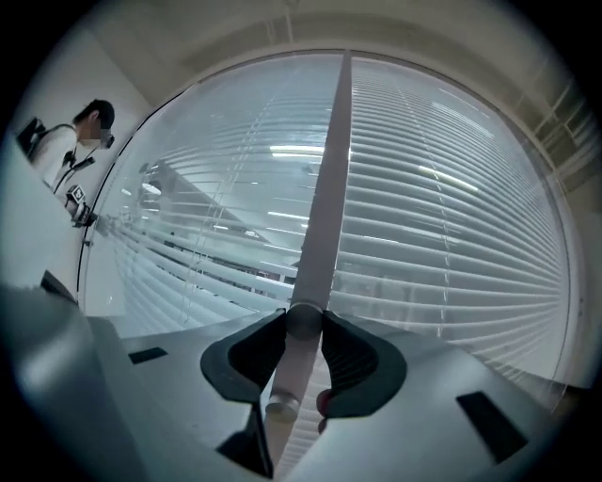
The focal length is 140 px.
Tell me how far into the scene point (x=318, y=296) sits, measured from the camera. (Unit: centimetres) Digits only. 11
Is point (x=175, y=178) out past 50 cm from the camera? nope
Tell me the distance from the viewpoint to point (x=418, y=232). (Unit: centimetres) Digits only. 14
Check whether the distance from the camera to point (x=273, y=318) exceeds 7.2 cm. yep
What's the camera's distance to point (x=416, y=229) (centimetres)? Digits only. 14
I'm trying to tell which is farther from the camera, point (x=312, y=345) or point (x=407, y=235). point (x=407, y=235)
